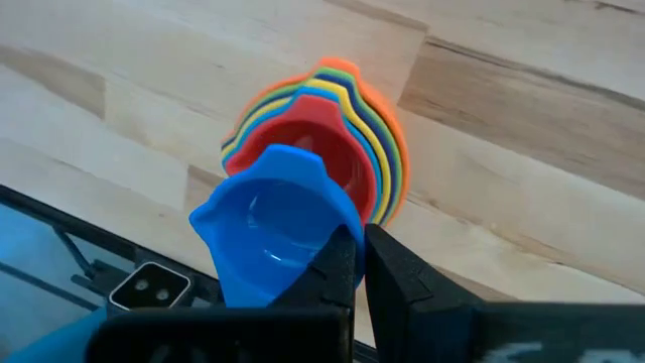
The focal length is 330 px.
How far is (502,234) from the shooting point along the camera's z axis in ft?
0.657

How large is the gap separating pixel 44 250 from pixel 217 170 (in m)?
0.218

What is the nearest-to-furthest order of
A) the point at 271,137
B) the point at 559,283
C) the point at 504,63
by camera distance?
the point at 271,137, the point at 504,63, the point at 559,283

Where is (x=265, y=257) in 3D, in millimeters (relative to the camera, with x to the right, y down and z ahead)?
(-24, 28, 121)

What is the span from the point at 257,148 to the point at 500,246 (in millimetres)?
162

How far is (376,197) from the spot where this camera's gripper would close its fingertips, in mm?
31

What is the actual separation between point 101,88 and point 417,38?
0.212 meters

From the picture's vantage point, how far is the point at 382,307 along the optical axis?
0.077 metres

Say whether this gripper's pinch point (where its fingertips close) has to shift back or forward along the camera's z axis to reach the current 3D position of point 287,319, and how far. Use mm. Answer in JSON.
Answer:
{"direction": "back", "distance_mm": 75}

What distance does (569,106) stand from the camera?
0.165 m

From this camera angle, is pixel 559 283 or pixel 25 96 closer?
pixel 559 283

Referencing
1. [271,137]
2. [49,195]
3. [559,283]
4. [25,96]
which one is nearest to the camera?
[271,137]

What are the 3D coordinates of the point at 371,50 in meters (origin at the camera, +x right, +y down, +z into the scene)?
(0.023, -0.071, 0.176)

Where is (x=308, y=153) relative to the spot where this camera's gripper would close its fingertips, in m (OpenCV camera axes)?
(-0.017, -0.027, -0.009)

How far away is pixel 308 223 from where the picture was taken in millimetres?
119

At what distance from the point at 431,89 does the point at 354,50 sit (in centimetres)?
4.7

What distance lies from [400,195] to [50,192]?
11.91 inches

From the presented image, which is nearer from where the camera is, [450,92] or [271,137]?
[271,137]

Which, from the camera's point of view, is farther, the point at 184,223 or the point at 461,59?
the point at 184,223

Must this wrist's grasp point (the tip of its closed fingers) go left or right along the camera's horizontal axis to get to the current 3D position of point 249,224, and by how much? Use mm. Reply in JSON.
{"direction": "left", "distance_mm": 40}

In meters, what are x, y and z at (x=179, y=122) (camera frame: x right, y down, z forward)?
(-0.102, -0.041, 0.222)

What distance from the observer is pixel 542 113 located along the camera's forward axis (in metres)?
0.169

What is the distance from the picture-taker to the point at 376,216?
14.3 centimetres

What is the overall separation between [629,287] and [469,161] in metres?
0.126

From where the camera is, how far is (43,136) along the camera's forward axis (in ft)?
0.838

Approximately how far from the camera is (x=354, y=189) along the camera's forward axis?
0.139 meters

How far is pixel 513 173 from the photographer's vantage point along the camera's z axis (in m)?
0.185
